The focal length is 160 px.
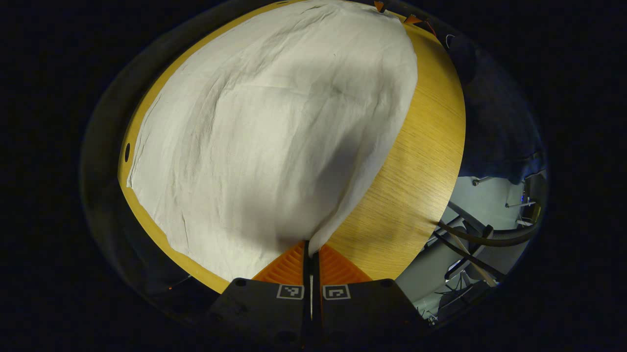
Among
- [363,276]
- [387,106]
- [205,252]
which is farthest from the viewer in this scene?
[205,252]

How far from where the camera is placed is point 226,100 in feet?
0.463

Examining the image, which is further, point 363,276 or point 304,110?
point 304,110

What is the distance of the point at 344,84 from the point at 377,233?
0.606 ft

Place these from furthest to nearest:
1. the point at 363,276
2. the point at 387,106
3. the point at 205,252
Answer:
the point at 205,252, the point at 387,106, the point at 363,276

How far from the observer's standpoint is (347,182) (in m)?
0.145

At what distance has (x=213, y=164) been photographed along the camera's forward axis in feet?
0.510

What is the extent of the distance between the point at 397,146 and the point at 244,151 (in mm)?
157

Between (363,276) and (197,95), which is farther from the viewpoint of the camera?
(197,95)

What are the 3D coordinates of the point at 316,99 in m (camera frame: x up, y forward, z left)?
(0.087, 0.134, -0.003)

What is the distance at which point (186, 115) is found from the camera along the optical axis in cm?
14.8

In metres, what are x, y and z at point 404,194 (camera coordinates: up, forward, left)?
(-0.019, 0.147, -0.098)

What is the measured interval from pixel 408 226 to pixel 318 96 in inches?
7.48

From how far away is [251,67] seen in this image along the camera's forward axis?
0.429 ft

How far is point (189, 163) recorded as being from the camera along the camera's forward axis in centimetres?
15.8

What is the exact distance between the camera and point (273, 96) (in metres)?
0.137

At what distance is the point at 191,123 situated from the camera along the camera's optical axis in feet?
0.490

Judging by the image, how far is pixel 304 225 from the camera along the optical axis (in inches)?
6.08

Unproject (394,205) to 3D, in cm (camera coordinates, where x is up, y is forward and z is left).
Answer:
(-3.3, 15.0, -8.8)

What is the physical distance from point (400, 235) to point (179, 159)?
312mm

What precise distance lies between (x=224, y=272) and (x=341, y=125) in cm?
28.9

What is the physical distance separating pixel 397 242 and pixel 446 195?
0.306 feet

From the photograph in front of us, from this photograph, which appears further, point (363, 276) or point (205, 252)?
point (205, 252)
